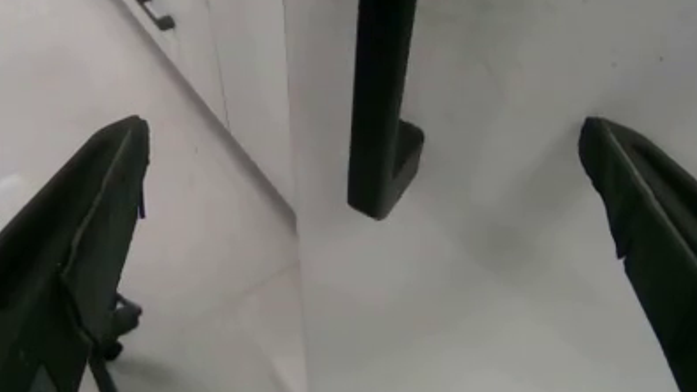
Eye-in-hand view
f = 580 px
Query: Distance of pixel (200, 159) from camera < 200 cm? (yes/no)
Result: yes
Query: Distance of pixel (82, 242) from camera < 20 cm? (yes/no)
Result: yes
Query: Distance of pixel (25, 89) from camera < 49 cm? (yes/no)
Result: no
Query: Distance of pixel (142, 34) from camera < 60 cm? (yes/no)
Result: no
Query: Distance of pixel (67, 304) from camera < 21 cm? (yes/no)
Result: yes
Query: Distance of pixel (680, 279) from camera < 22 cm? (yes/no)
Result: yes
